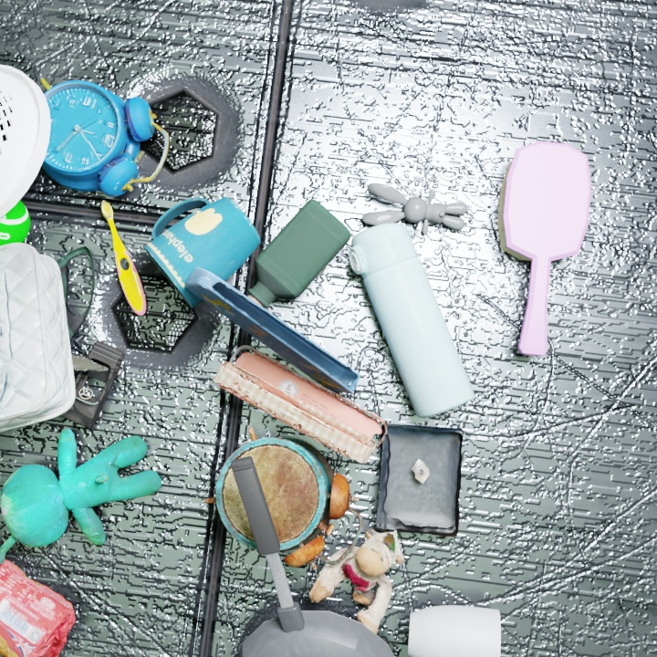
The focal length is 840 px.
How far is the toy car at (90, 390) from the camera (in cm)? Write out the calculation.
Opposite edges: (110, 345), (75, 423)
True size across the view ≈ 9.2 cm
Apparent size = sqrt((110 - 75)^2 + (423 - 345)^2) = 85 px
Distance from the camera = focal length * true size / apparent size = 840 * 9.2 / 85 = 90.9 cm
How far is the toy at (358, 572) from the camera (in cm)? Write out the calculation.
Opposite edges: (397, 535), (356, 616)
True size across the view ≈ 9.4 cm
Apparent size = sqrt((397 - 356)^2 + (616 - 535)^2) = 91 px
Distance from the camera = focal length * true size / apparent size = 840 * 9.4 / 91 = 86.8 cm
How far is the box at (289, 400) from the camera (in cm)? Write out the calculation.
Opposite edges: (225, 362), (377, 446)
True size across the view ≈ 18.4 cm
Apparent size = sqrt((377 - 225)^2 + (446 - 362)^2) = 174 px
Distance from the camera = focal length * true size / apparent size = 840 * 18.4 / 174 = 88.8 cm
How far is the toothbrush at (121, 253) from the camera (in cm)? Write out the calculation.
Opposite edges: (101, 201), (143, 315)
True size across the view ≈ 13.4 cm
Apparent size = sqrt((143 - 101)^2 + (315 - 201)^2) = 121 px
Distance from the camera = focal length * true size / apparent size = 840 * 13.4 / 121 = 93.0 cm
